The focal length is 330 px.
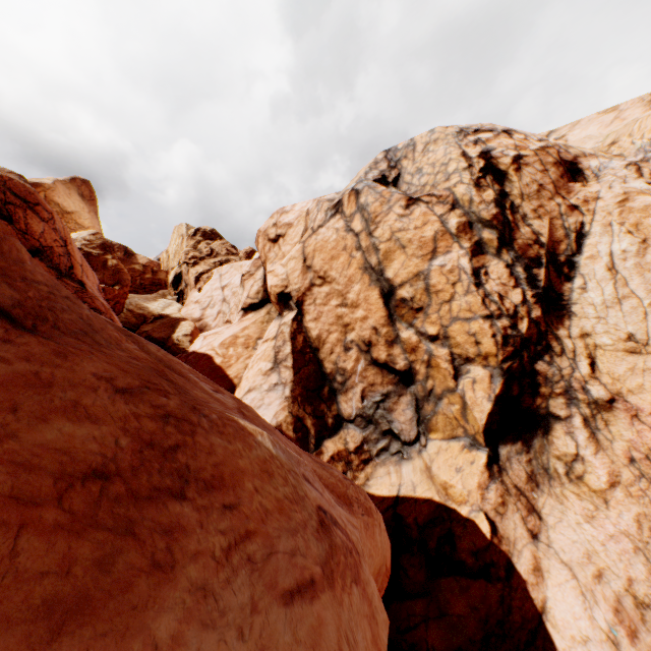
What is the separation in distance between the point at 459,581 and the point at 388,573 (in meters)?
5.48

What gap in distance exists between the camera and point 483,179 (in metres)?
16.5

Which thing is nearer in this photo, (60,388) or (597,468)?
(60,388)

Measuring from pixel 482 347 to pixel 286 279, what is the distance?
11.8m

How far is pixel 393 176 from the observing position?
1941cm

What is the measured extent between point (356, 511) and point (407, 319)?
442 inches

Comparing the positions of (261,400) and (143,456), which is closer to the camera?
(143,456)

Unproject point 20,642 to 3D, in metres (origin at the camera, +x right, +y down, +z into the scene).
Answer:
(-0.89, 0.93, 0.95)

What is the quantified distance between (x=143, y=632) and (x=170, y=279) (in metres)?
52.2

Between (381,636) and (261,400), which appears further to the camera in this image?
(261,400)

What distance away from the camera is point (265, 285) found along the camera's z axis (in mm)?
25844

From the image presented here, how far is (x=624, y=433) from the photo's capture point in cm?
1290

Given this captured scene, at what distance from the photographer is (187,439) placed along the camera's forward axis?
81.9 inches

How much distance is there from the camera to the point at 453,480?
13.7 meters

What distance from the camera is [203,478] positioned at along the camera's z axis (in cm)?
191

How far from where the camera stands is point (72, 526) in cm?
125

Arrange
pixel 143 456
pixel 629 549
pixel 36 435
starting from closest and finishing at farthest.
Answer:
pixel 36 435 < pixel 143 456 < pixel 629 549

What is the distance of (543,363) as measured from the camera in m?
14.2

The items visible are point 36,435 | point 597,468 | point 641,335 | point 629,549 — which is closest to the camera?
point 36,435

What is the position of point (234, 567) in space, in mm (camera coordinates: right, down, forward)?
(-449, 1192, 1605)

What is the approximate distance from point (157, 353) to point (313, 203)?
62.6ft

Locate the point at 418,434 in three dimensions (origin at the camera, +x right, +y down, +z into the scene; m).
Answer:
(4.74, 5.57, 16.58)

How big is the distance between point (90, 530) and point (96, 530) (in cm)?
2
